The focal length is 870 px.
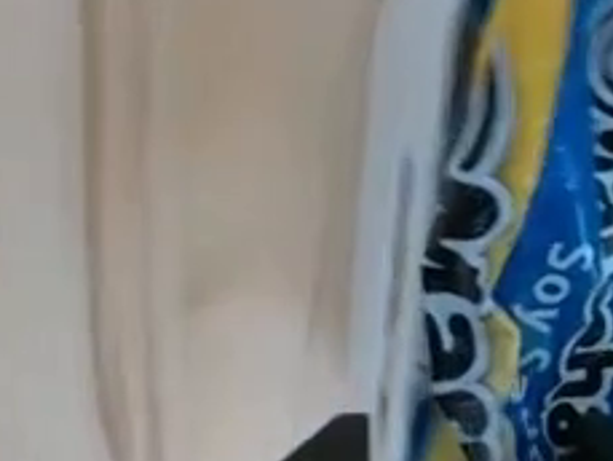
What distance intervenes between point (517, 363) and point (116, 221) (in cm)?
10.6

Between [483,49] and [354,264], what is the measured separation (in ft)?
0.33

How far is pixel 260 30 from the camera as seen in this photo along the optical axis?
0.17 meters

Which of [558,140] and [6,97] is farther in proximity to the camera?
[6,97]

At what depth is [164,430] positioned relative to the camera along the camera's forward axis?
0.20 m

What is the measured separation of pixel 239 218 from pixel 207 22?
0.04 meters

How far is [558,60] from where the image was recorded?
0.09 m

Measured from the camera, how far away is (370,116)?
179mm

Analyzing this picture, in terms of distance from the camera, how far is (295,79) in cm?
17.6

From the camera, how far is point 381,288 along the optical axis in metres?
0.19

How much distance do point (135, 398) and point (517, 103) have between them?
128 mm

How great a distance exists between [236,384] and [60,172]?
0.192 ft

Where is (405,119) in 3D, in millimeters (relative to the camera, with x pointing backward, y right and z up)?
(-178, 21, 22)

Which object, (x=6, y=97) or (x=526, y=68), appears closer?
(x=526, y=68)

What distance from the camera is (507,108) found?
9.2 centimetres

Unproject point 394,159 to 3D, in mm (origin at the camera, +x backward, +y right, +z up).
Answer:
(-182, 19, 14)

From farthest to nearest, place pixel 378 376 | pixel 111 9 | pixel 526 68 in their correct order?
pixel 378 376 > pixel 111 9 > pixel 526 68

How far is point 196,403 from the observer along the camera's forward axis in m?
0.20

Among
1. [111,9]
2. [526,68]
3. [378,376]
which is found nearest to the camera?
[526,68]

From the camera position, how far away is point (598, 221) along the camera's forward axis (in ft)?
0.31

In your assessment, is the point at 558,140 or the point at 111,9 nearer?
the point at 558,140

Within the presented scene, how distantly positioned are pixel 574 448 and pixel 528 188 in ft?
0.10

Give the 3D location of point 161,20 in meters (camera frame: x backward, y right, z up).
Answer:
(-0.170, -0.026, 0.039)
